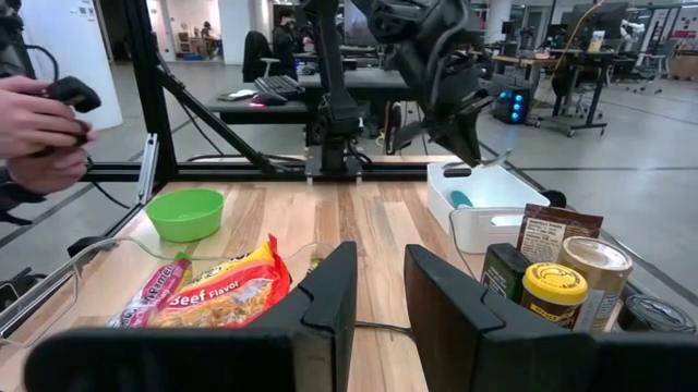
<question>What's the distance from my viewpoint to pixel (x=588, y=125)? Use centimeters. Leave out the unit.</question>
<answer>445.7</answer>
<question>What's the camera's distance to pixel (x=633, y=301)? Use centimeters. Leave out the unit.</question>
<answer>29.3</answer>
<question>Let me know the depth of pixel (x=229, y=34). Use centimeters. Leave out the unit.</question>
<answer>506.9</answer>
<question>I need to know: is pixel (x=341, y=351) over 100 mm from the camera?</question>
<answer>no</answer>
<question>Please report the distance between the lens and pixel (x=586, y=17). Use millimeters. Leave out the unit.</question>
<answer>3859</answer>
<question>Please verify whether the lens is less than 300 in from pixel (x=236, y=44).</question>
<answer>yes</answer>
